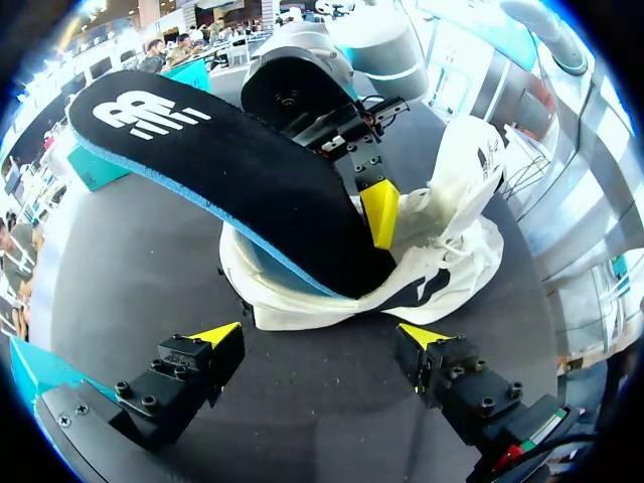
* **3D dist the surface at (352, 216) to the surface at (372, 319) (centimeters):** 11.8
* **camera depth of the surface at (427, 347) (centimeters):** 6.7
* **measured distance the surface at (347, 415) to the surface at (277, 335) (centimeters):** 10.3
* **d_depth(the surface at (372, 319), the surface at (352, 216)) (centimeters):** 7.0
